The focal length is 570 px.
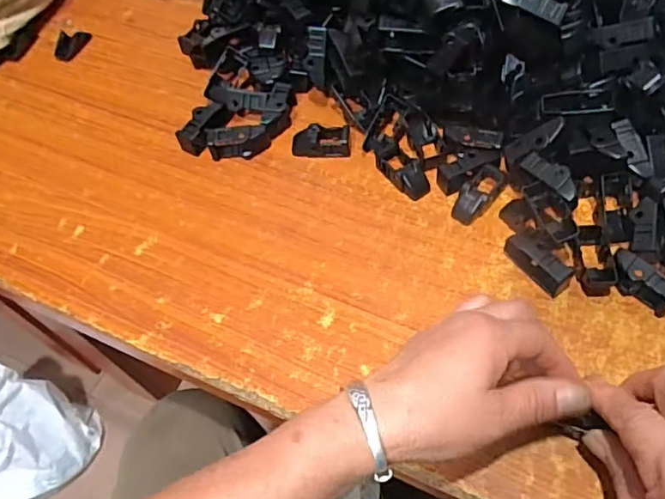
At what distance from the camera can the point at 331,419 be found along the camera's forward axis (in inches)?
11.07

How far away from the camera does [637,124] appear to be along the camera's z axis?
40.0 centimetres

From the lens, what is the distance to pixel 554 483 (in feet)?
1.052

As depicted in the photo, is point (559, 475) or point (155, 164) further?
point (155, 164)

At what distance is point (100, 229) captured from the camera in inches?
18.38

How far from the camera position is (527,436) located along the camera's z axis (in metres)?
0.333

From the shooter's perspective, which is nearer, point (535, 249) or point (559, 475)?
point (559, 475)

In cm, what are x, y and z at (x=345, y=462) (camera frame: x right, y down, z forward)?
(0.6, 10.2, 27.1)

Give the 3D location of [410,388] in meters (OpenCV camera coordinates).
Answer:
(0.040, 0.070, 0.283)

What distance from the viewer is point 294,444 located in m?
0.277

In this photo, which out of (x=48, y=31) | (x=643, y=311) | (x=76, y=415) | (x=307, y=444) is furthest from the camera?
(x=76, y=415)

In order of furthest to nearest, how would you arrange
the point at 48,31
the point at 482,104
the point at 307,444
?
the point at 48,31 → the point at 482,104 → the point at 307,444

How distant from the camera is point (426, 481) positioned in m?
0.332

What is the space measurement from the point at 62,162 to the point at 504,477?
0.439 meters

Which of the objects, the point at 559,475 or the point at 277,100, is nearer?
the point at 559,475

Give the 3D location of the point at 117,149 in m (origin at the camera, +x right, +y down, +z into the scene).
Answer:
(-0.188, -0.088, 0.517)

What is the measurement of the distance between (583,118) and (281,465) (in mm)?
329

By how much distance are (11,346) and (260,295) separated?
85.8cm

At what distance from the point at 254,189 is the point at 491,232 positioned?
195mm

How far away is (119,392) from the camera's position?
3.382 ft

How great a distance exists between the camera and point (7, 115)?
0.556 m

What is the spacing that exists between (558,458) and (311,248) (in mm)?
223

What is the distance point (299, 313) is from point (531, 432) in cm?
17.2
